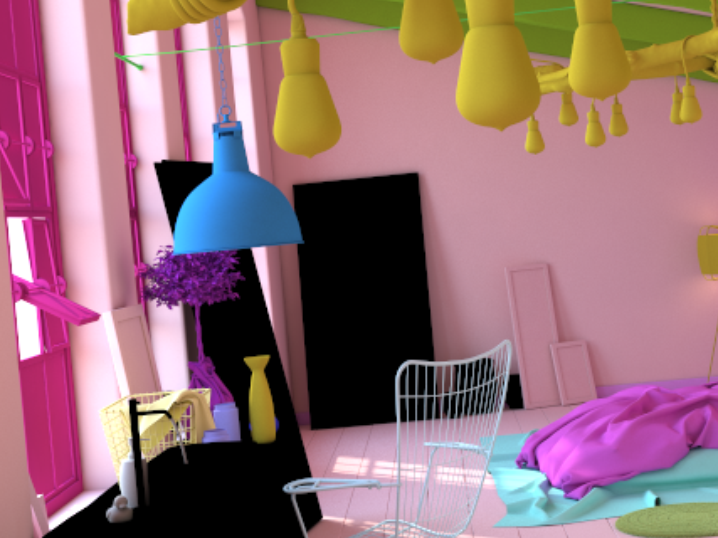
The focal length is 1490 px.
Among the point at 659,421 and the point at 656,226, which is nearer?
the point at 659,421

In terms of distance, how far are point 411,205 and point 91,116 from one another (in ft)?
23.7

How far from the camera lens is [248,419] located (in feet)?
27.1

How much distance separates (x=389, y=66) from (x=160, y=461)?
8.66m

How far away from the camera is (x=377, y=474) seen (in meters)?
10.5

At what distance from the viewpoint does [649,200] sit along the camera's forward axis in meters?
13.5

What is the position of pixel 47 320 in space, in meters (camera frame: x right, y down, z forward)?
(-1.27, 0.21, 6.13)

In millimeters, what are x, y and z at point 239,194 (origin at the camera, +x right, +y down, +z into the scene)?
(-463, -291, 5790)

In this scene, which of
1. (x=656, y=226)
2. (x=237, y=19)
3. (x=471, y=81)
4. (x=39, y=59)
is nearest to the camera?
(x=471, y=81)

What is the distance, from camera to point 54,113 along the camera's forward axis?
6.46 meters

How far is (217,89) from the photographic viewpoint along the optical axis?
34.2 ft

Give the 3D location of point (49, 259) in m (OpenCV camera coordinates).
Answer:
(-1.31, -0.04, 6.36)

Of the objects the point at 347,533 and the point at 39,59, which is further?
the point at 347,533

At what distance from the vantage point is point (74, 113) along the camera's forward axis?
6.46m

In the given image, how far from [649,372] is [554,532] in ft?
18.6

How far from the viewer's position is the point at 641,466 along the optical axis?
8906 mm

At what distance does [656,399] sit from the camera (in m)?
9.88

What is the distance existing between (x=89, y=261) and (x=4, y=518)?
1976 millimetres

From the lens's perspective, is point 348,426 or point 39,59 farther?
point 348,426

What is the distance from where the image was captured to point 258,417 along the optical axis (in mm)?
6659

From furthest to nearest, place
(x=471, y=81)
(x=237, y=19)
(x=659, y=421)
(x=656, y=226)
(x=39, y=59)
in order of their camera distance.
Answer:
(x=656, y=226) → (x=237, y=19) → (x=659, y=421) → (x=39, y=59) → (x=471, y=81)

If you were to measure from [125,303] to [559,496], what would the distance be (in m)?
3.47

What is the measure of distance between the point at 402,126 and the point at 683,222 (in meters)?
2.69
